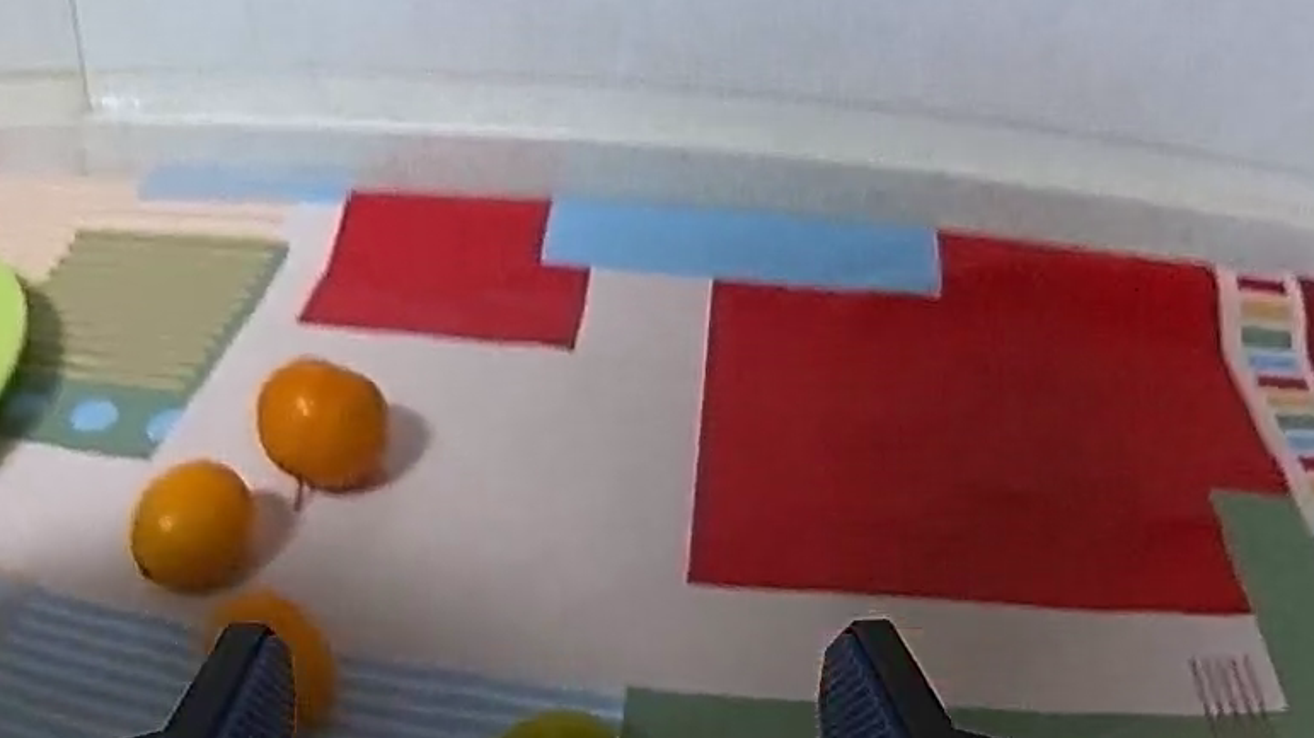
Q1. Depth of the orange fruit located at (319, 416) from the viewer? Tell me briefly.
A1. The distance from the camera to the orange fruit located at (319, 416) is 28.9 cm.

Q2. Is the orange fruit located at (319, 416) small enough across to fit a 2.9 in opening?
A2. yes

